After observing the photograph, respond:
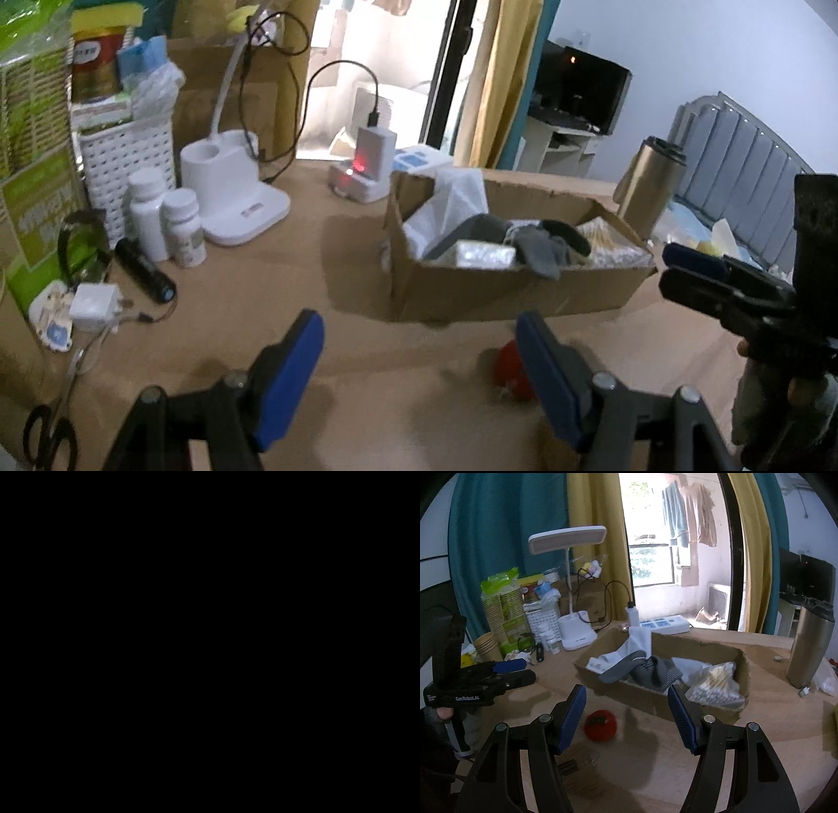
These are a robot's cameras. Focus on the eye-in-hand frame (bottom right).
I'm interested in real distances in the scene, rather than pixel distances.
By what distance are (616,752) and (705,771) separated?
0.562 ft

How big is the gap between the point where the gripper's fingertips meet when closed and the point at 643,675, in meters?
0.084

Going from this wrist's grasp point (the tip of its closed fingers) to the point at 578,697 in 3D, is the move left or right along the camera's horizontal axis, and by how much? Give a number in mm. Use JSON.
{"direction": "left", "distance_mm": 33}

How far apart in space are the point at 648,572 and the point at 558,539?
2173 mm

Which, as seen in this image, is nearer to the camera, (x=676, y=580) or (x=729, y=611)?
(x=729, y=611)

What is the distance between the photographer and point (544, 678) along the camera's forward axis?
1.082 feet

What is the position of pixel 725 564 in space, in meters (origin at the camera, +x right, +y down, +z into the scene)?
(1.507, -1.205, 1.903)

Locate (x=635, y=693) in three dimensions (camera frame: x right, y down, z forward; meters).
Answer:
(0.012, 0.065, 0.205)

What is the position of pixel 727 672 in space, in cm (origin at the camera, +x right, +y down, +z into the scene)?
(14.2, 3.9, 19.2)

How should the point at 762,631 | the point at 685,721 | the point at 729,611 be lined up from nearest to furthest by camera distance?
the point at 685,721, the point at 762,631, the point at 729,611

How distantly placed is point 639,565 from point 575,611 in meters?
1.979

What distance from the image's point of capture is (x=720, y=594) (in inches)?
78.92

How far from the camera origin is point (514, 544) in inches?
18.22

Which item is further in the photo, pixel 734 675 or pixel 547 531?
pixel 547 531

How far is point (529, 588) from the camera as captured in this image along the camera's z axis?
39.3 centimetres

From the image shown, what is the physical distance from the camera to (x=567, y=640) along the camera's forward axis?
450mm

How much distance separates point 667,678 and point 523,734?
17.2 centimetres

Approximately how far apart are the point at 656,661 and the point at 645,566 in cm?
225.5

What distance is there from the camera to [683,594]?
232.1 centimetres

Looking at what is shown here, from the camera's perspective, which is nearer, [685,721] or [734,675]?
[685,721]

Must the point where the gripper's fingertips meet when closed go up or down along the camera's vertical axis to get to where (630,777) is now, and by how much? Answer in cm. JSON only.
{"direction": "down", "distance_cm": 12.2}

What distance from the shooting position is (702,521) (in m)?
1.114

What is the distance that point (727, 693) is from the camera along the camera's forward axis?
15.8 cm

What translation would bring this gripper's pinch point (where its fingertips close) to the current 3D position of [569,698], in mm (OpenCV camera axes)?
(-38, -1, -34)

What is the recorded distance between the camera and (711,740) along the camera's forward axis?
5.7cm

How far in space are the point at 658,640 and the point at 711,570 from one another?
2.414m

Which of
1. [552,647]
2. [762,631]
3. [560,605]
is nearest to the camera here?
[552,647]
